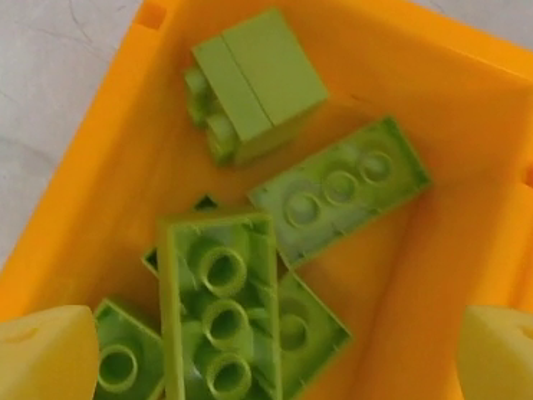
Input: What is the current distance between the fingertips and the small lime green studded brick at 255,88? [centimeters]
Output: 8 cm
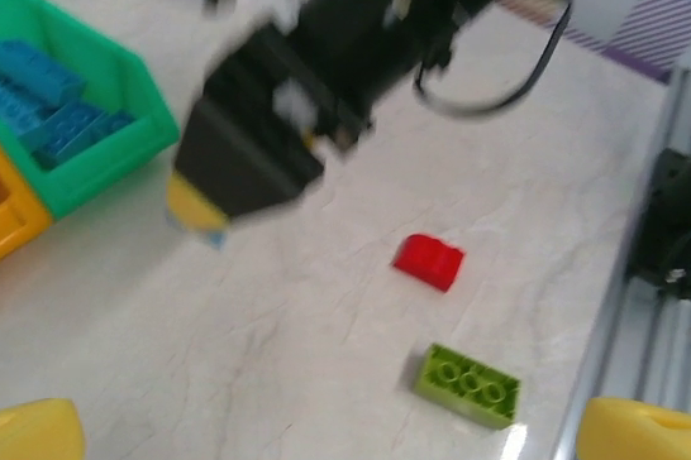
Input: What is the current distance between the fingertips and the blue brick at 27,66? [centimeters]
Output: 41 cm
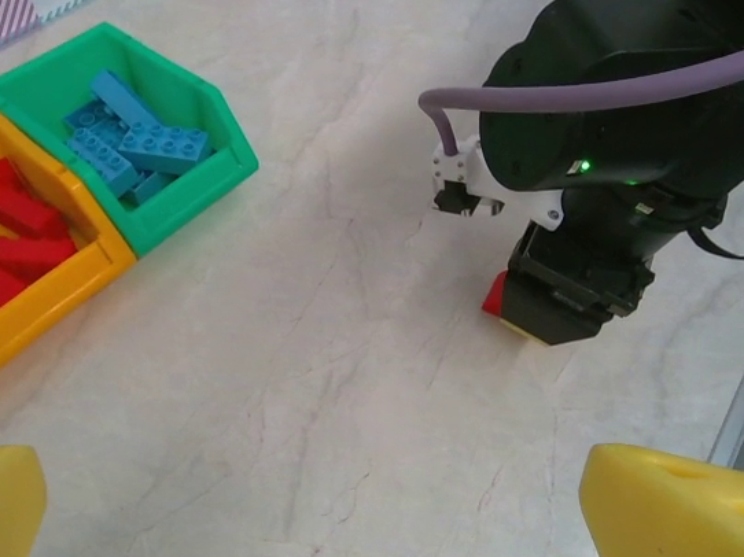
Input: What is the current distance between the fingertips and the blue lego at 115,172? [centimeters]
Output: 36 cm
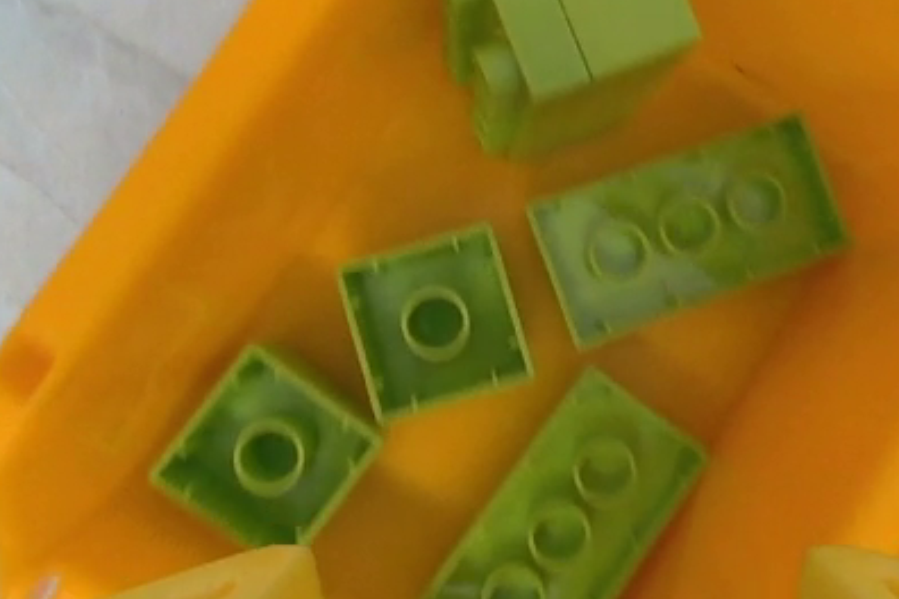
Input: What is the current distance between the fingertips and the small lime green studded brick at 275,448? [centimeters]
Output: 9 cm
